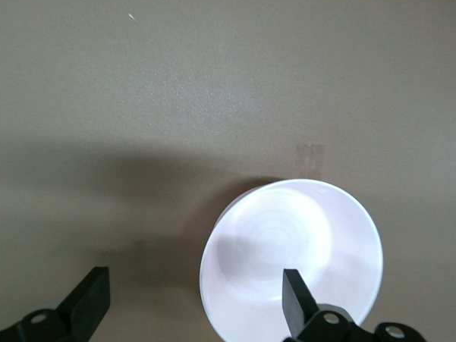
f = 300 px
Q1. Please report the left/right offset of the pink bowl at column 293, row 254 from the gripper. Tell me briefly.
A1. About 7.0 centimetres right, I think.

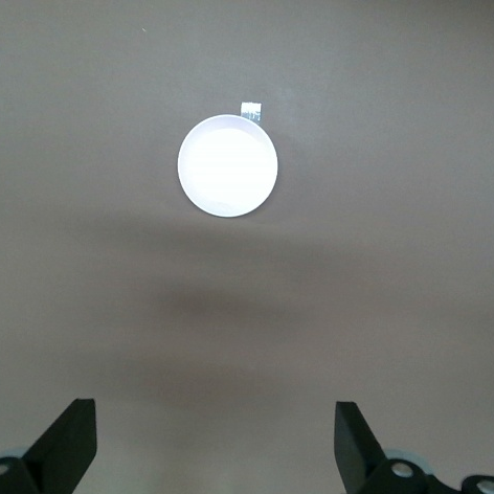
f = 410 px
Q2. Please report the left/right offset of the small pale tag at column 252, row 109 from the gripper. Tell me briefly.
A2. About 2.2 centimetres right, I think.

